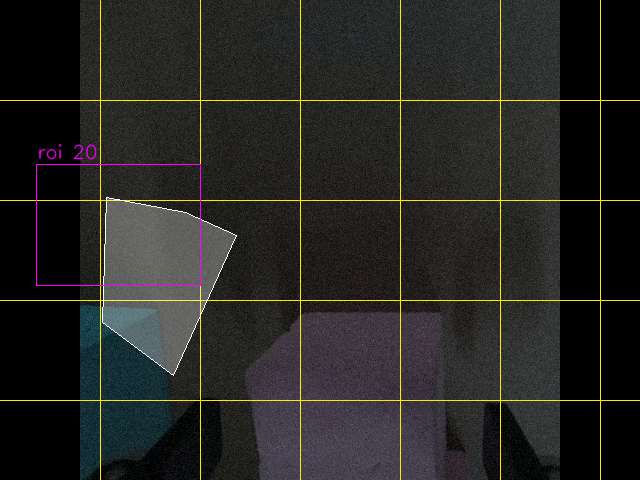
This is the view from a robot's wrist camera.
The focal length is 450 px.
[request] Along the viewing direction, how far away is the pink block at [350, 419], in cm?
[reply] approximately 12.9 centimetres
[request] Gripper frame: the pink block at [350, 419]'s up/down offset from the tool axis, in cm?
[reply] up by 1.8 centimetres
